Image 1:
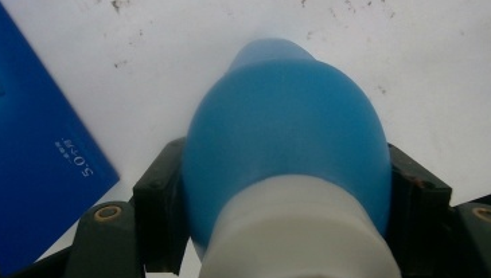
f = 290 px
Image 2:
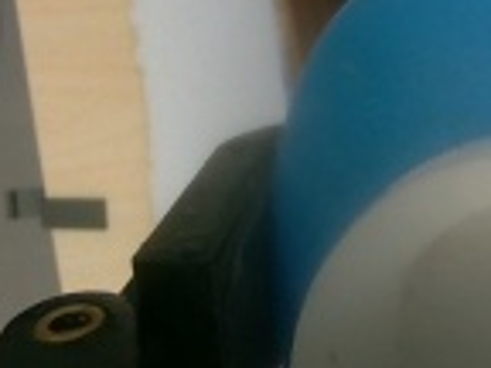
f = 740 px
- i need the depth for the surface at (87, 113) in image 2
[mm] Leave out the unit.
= 505
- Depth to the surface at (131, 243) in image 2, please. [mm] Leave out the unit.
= 513
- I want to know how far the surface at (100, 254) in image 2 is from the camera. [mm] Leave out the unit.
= 521
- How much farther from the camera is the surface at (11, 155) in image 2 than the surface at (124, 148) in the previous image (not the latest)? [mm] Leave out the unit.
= 1040
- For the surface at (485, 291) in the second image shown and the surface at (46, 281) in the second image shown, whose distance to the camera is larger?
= surface at (46, 281) in the second image shown
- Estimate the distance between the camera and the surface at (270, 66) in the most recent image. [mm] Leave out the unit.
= 446
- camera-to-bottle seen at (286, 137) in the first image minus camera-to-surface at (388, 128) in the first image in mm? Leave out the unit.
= -142
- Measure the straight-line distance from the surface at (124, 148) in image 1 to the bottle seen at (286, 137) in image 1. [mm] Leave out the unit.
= 194
